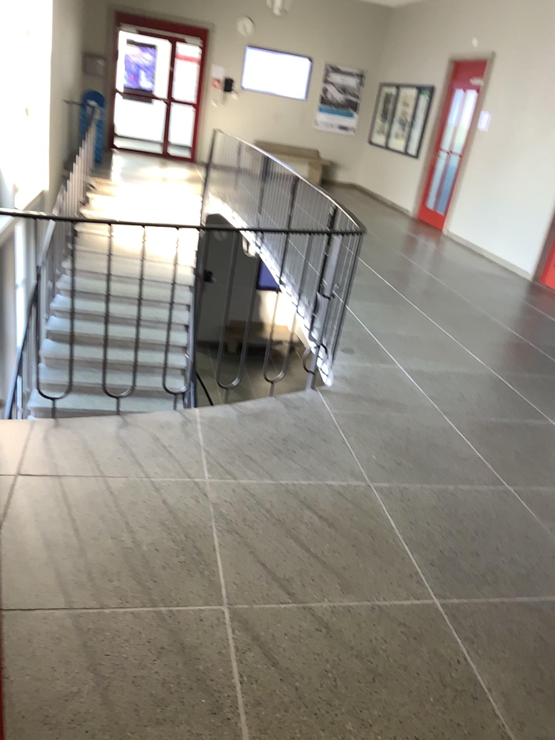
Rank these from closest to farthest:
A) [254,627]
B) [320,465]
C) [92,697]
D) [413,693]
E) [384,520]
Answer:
[92,697], [413,693], [254,627], [384,520], [320,465]

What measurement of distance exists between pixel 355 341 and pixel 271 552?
2.42m

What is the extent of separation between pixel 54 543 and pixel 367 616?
1.06 meters

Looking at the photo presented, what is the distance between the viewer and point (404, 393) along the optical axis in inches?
145

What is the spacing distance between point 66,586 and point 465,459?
1.96 m

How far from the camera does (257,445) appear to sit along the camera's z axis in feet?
9.38

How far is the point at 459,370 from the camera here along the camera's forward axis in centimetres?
418

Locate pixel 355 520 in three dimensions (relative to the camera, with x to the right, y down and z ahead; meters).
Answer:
(0.31, 0.61, 2.46)

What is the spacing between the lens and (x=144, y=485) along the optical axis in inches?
95.7

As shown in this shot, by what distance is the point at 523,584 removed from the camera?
2.28m

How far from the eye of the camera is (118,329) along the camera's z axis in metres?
2.78

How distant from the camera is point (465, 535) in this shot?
2.49 meters

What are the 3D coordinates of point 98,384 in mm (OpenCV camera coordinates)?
(-823, 76, 2818)

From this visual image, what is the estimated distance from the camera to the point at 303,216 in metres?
4.75

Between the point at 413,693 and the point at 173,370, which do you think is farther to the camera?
the point at 173,370

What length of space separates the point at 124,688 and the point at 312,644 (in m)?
0.56

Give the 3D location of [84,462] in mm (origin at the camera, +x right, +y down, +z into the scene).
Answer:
(-787, 382, 2494)

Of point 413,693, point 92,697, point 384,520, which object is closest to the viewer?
point 92,697

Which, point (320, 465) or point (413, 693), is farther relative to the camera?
point (320, 465)

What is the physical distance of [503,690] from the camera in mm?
1810

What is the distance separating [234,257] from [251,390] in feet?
2.49

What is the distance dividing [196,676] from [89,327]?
1.59m

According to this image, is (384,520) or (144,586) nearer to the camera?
(144,586)
